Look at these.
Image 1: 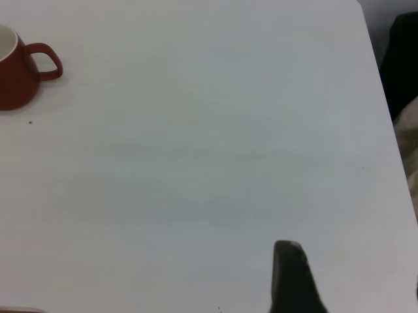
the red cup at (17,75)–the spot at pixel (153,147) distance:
18.8 centimeters
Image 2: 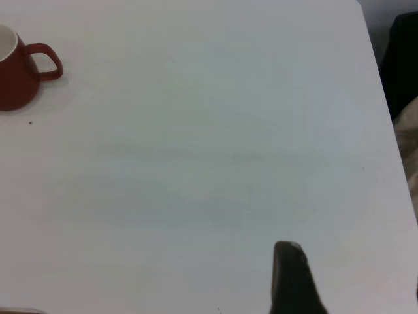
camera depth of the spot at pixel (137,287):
44.5 centimeters
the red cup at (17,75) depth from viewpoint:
49.6 centimeters
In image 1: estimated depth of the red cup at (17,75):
49.6 centimeters
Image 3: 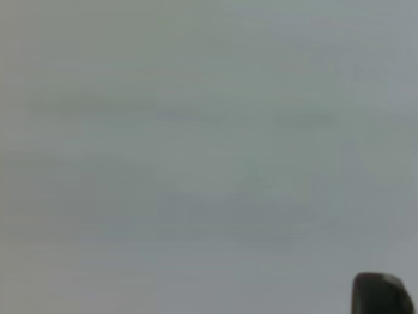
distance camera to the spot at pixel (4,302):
46.5 centimeters
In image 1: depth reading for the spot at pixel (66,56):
59.0 centimeters
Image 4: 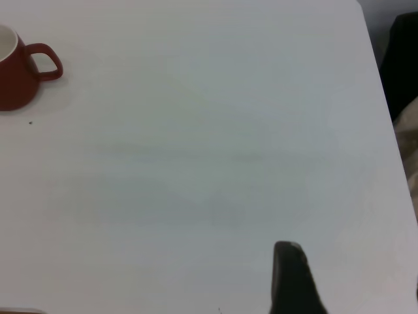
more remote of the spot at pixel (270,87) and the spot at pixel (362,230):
The spot at pixel (270,87)
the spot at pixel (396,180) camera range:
52.8 centimeters
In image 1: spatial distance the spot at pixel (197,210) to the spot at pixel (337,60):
33.1 centimeters
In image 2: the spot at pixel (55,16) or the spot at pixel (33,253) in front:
The spot at pixel (33,253)
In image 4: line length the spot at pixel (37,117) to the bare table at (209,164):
24.1 centimeters
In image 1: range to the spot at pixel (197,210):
49.0 centimeters
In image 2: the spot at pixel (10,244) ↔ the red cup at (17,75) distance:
20.5 centimeters
